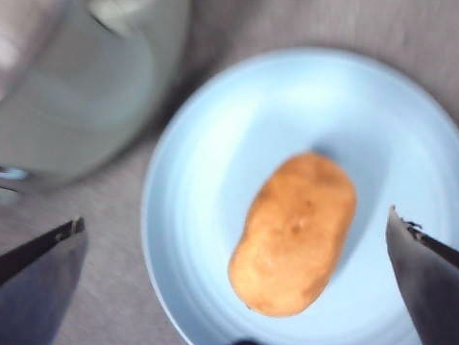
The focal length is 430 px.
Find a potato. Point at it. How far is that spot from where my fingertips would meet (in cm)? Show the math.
Where the fingertips would meet: at (239, 229), depth ≈ 13.4 cm
Potato: at (295, 234), depth ≈ 22.8 cm
Forward = object depth − fingertip depth = 22.8 − 13.4 = 9.4 cm
Right of the fingertips ≈ 2.9 cm
Down from the fingertips ≈ 2.1 cm
Straight-line distance = √(forward² + right² + down²) = √(9.4² + 2.9² + 2.1²) = 10.1 cm
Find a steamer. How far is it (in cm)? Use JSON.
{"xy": [118, 61], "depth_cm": 22.6}
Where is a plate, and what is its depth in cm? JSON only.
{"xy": [214, 158], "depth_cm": 29.1}
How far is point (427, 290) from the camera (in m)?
0.111
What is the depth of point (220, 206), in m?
0.289
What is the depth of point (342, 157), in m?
0.279
